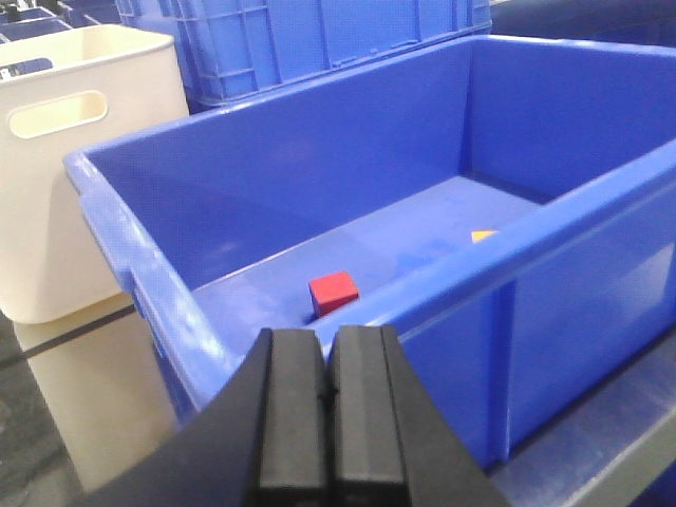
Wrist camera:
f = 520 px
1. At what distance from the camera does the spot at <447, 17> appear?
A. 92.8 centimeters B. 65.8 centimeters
B
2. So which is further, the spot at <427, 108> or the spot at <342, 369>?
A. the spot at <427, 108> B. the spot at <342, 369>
A
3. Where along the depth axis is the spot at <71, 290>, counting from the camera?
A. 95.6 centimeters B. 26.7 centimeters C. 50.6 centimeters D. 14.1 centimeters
C
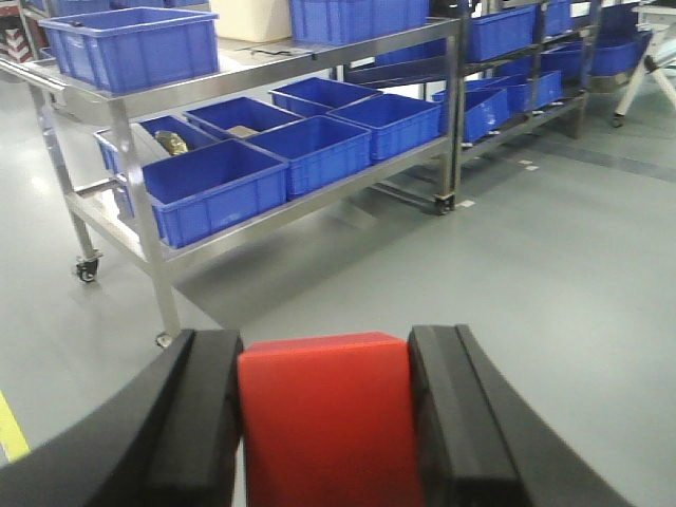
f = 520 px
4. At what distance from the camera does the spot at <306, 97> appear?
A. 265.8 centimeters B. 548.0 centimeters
A
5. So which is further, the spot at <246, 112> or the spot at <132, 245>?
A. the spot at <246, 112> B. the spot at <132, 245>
A
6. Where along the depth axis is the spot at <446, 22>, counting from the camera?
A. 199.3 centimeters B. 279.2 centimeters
A
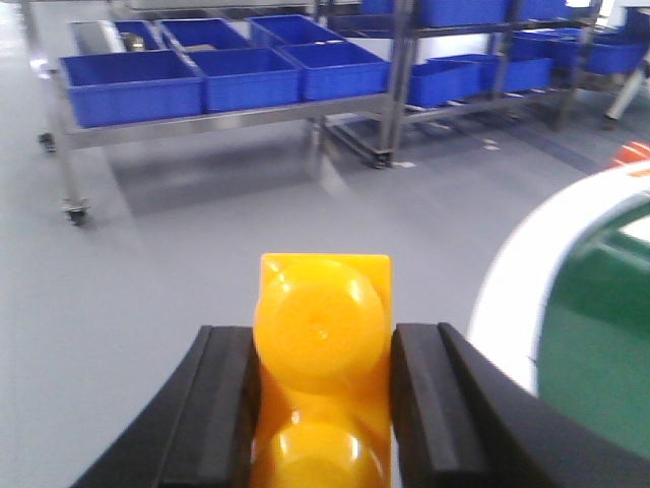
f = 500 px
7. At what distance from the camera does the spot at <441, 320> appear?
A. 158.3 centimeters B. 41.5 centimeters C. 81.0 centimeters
A
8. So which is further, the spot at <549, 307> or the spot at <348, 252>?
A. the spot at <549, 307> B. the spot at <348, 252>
B
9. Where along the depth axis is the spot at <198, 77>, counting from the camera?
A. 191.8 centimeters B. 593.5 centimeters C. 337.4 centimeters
A
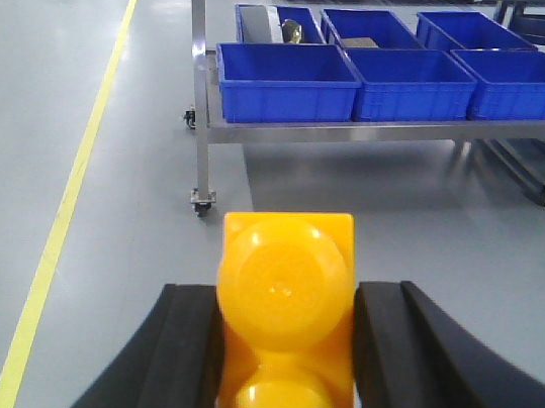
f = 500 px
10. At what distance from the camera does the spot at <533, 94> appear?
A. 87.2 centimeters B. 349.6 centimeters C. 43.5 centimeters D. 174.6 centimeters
D
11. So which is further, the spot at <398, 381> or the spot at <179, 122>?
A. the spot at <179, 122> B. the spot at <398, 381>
A
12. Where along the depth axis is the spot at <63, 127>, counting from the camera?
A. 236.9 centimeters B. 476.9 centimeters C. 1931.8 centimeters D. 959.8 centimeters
A
